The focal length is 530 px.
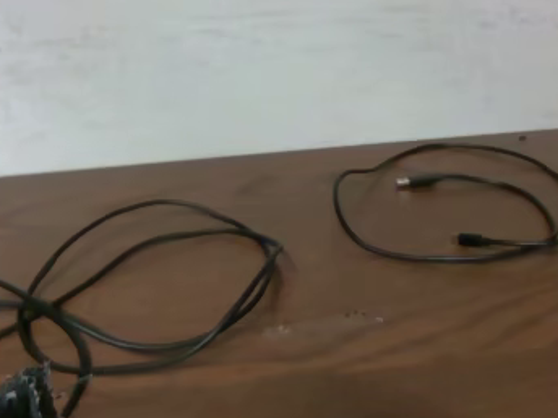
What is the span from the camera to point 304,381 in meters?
0.315

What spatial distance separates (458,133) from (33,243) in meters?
0.483

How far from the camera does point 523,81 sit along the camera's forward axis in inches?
24.10

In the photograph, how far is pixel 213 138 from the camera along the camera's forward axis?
2.019ft

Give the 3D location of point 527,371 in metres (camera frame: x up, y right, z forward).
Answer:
(-0.099, 0.151, 0.307)

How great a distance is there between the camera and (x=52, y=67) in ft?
1.850

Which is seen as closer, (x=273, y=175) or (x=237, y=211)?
(x=237, y=211)

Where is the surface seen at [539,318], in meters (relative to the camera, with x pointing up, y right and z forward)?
(-0.075, 0.178, 0.347)

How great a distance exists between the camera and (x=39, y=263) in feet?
1.484

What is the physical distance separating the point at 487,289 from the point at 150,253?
273mm

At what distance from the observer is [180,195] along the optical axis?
1.784 ft

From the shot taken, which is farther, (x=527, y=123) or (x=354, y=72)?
(x=527, y=123)

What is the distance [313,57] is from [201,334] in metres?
0.348

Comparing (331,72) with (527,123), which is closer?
(331,72)

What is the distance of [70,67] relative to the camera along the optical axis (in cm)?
56.5

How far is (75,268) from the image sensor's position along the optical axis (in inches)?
17.35

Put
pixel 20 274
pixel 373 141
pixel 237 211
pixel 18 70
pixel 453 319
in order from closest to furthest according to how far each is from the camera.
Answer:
pixel 453 319
pixel 20 274
pixel 237 211
pixel 18 70
pixel 373 141

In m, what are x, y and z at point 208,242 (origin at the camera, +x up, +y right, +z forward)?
(-0.029, -0.060, 0.461)

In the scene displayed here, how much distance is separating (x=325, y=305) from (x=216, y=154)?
0.300 meters

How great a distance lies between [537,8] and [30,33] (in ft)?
1.775

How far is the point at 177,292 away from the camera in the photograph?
40.4 cm

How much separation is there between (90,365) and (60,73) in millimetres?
349

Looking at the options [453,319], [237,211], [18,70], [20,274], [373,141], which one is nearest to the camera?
[453,319]
